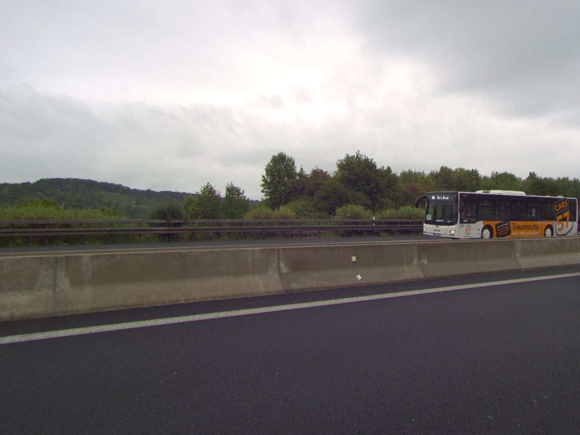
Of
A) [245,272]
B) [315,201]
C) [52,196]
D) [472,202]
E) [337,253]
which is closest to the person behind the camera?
[245,272]

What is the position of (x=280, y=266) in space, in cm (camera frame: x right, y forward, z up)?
(-17, 760, -88)

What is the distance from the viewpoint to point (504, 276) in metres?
9.09

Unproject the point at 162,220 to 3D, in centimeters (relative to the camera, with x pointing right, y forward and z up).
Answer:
(-669, 2197, -16)

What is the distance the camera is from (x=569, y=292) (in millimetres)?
8607

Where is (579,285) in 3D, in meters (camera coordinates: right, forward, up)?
(6.33, 8.49, -1.43)

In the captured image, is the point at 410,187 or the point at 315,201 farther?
the point at 410,187

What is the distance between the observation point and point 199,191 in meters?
57.3

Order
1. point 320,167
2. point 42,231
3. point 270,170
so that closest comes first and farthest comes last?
point 42,231 → point 270,170 → point 320,167

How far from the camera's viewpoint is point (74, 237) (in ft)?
66.9

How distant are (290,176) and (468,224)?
4119 cm

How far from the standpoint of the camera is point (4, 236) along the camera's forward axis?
19976 mm

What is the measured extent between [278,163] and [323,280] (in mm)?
53062

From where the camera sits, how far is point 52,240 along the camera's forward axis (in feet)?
65.9

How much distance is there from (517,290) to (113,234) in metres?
19.4

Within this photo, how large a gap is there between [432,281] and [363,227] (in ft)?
66.9

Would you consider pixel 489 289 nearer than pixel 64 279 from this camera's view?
No

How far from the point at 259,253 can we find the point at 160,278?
174 centimetres

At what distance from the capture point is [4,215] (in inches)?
770

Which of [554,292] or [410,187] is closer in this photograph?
[554,292]

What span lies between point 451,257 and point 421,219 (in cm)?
2228

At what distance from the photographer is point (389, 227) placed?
2935 centimetres

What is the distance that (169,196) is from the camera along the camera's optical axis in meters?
22.5
